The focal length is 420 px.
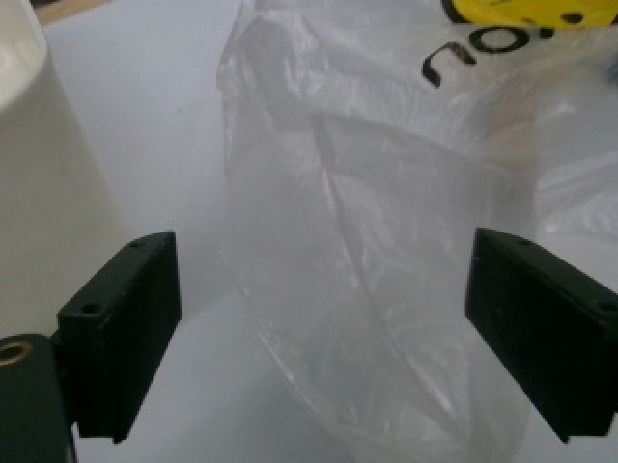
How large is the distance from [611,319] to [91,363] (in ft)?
0.273

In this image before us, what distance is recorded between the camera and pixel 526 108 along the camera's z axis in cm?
23.5

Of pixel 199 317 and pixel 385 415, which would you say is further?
pixel 199 317

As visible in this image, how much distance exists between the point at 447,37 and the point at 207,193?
18.9 cm

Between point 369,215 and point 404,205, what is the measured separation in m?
0.017

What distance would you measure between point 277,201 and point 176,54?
0.505 ft

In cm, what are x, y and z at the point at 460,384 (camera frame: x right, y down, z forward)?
(5.3, 5.4, 15.1)

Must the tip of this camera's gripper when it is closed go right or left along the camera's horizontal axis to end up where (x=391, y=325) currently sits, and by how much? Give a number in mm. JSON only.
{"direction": "right", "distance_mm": 30}

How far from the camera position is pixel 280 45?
276 mm

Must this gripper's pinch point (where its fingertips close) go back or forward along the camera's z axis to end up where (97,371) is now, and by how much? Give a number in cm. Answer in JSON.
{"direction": "back", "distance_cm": 4.8}

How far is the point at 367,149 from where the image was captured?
0.721 ft

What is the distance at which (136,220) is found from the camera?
19.6 cm

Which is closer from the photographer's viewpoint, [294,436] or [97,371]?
[97,371]

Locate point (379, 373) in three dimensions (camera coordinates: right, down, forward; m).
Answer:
(0.025, 0.051, 0.153)

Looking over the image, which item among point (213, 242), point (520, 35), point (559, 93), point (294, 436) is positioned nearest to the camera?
point (294, 436)

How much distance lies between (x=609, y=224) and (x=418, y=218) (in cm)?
8.0

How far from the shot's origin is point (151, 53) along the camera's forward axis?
0.937 ft

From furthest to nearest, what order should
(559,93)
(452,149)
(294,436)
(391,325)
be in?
(559,93)
(452,149)
(391,325)
(294,436)

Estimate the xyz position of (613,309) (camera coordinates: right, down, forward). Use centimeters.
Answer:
(5.0, 1.3, 7.2)

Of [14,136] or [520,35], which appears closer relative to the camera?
[14,136]

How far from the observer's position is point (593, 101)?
23.7 cm

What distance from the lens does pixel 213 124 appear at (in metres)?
0.237

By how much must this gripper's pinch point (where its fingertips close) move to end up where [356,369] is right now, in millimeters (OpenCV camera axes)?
(16, 43, 40)

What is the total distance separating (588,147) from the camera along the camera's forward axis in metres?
0.217

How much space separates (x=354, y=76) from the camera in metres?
0.257

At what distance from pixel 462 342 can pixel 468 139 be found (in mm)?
110

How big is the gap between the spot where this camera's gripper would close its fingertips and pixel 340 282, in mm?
64
